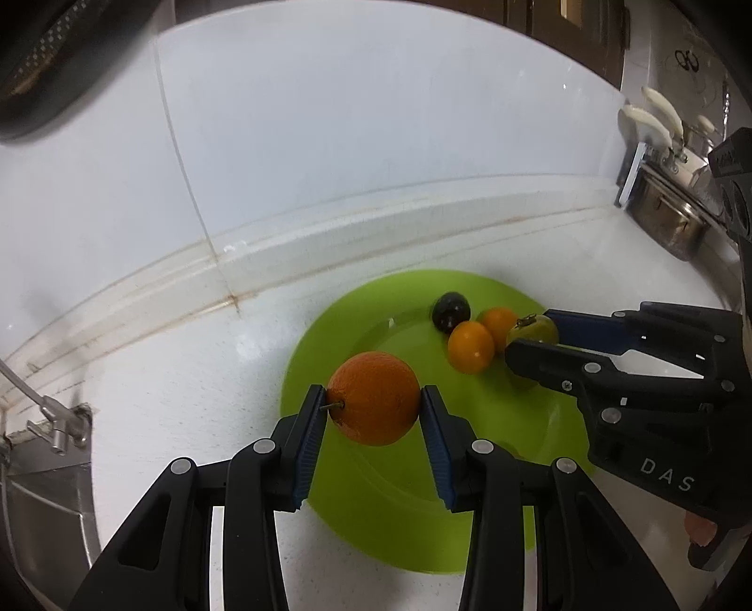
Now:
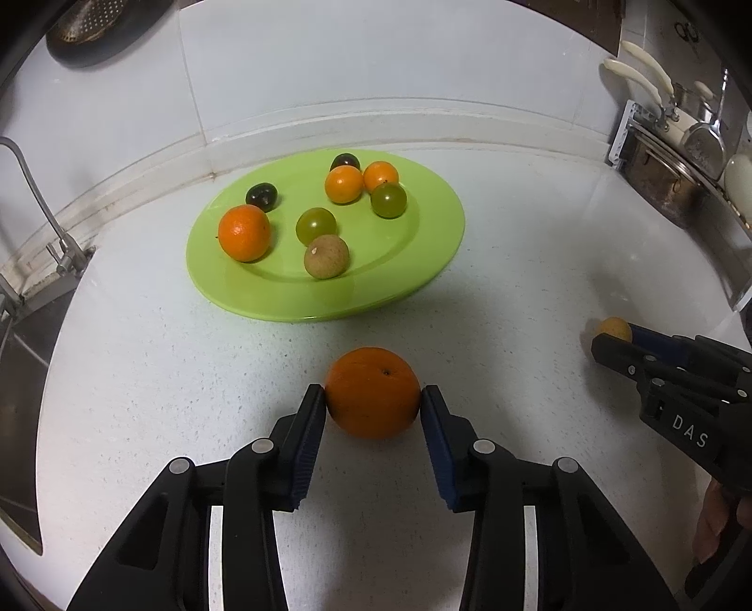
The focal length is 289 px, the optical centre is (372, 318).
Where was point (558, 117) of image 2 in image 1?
[584, 173]
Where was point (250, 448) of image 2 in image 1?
on the gripper
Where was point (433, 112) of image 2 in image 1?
[490, 194]
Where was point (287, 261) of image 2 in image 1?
hidden
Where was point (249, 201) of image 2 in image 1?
hidden
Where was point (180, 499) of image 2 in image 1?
on the gripper
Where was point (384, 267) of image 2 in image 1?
hidden
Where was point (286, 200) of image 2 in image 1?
hidden
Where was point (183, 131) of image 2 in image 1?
[178, 239]
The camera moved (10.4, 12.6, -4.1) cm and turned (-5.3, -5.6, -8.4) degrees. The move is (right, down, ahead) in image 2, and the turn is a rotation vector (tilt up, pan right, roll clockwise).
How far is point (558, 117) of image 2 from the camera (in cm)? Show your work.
In image 1: (584, 173)
Lens distortion: too large to triangulate
Depth by eye: about 32.1 cm
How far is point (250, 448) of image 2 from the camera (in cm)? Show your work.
In image 1: it moves with the camera, so can't triangulate
Depth by eye: about 7.3 cm
